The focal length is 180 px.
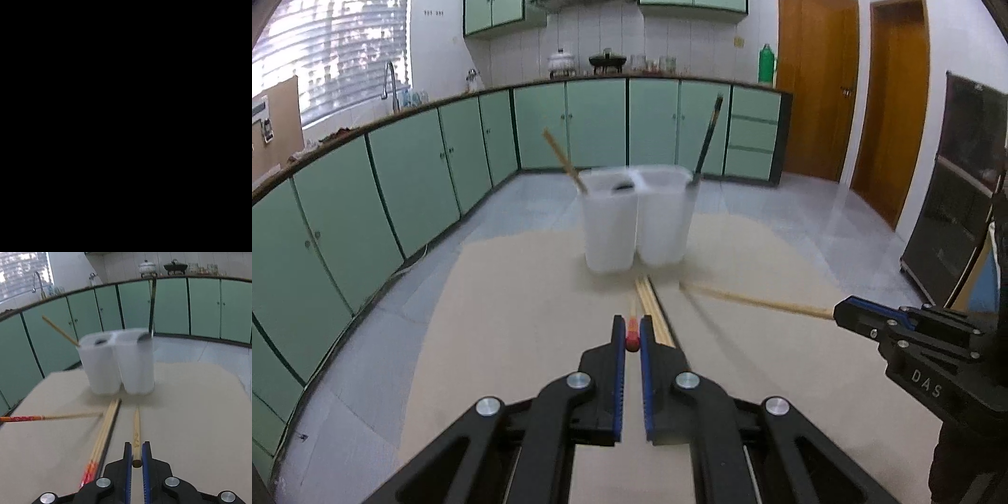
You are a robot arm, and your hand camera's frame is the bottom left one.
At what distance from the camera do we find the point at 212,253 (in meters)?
1.72

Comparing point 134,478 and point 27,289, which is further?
point 27,289

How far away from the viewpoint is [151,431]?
278mm

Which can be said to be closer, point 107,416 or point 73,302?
point 107,416

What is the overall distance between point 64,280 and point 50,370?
52.68 inches

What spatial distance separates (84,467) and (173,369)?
0.31 meters

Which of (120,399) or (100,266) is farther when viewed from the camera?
(100,266)

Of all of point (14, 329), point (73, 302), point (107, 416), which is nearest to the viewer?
point (107, 416)

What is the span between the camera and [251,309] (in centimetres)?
143.2

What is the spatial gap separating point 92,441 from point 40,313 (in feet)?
4.75

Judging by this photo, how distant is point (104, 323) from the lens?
2.10 meters

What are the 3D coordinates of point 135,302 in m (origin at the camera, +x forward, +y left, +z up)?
(2.159, -0.106, 0.968)

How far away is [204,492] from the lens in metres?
0.17

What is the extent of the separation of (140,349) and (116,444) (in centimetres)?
16.4

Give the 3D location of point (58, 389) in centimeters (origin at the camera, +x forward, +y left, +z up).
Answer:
(45.2, 17.6, -2.8)

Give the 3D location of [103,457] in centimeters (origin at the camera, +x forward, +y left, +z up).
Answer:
(24.8, 3.4, -11.6)

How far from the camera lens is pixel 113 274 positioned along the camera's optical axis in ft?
8.70

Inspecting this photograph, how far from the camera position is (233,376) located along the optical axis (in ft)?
1.22

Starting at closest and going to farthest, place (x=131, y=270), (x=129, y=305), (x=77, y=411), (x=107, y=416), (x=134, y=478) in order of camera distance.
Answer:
(x=134, y=478)
(x=107, y=416)
(x=77, y=411)
(x=129, y=305)
(x=131, y=270)

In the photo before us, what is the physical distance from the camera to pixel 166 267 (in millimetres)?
1882

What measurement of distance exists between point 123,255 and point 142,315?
1.17 m

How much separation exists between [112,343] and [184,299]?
1828 mm

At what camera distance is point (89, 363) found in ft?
1.13
